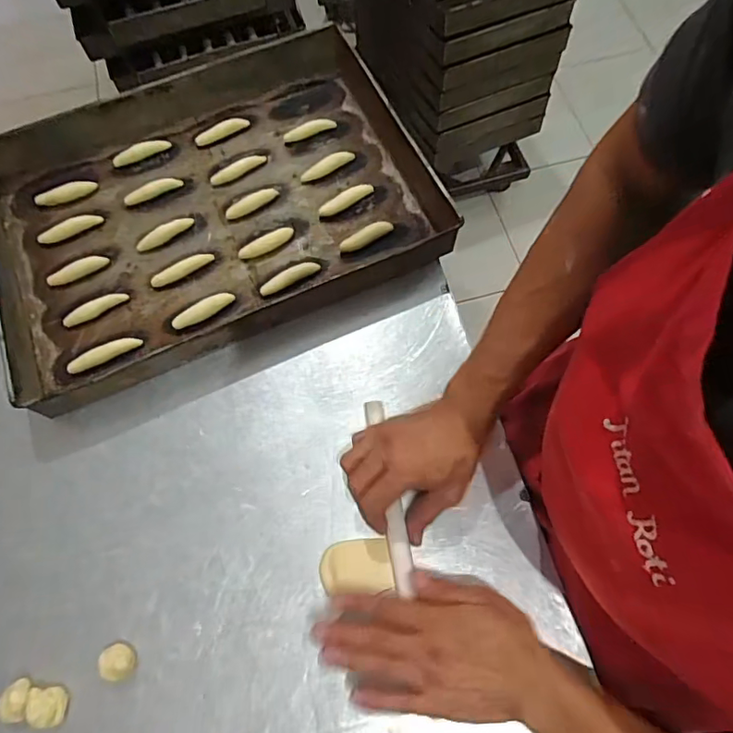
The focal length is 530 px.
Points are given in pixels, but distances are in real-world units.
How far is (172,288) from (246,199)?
0.147 m

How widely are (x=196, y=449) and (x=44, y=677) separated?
239mm

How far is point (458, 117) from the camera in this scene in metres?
1.385

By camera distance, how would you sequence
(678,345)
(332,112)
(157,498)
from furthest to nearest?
(332,112) → (157,498) → (678,345)

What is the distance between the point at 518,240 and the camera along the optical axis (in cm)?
162.6

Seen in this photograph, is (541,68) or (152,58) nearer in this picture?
(152,58)

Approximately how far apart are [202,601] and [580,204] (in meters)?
0.492

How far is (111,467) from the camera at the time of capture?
1.784 ft

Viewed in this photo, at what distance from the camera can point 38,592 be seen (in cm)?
50.3

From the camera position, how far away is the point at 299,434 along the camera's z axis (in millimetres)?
557

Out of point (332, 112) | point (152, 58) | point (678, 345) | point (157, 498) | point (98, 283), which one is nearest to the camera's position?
point (678, 345)

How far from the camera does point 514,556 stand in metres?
0.519

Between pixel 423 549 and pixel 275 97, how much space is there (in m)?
0.613

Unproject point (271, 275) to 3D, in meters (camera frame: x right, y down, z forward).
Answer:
(-0.116, -0.109, 0.629)

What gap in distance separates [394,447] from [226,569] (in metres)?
0.210

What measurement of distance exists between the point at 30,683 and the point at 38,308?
15.29 inches

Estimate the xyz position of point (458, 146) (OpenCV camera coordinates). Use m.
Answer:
(0.257, -0.616, 1.469)

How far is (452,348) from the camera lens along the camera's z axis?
60.0 cm

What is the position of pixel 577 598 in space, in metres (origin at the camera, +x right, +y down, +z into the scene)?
(0.198, 0.219, 0.502)

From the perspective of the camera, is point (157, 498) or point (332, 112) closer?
point (157, 498)

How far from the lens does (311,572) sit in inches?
20.13

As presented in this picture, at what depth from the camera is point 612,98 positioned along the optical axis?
197.7cm

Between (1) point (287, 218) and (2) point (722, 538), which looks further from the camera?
(1) point (287, 218)
